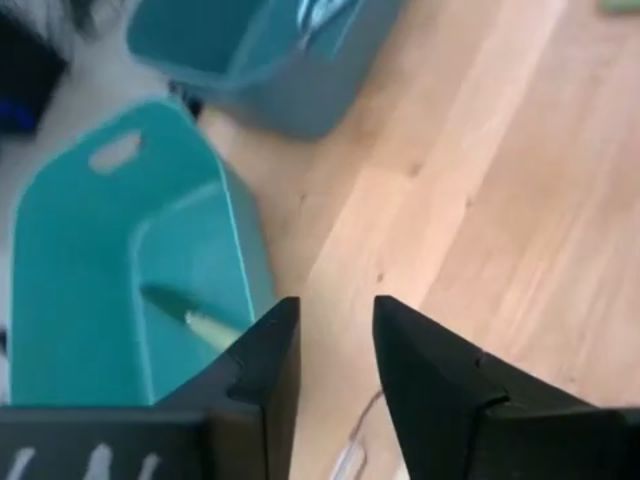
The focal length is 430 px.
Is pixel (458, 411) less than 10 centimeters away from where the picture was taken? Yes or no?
Yes.

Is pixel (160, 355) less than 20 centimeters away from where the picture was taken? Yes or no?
No.

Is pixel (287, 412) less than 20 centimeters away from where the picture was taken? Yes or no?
Yes.

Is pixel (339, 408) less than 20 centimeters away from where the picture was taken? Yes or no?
No.

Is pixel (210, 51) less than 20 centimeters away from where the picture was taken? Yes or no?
No.

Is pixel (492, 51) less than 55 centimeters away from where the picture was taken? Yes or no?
Yes.

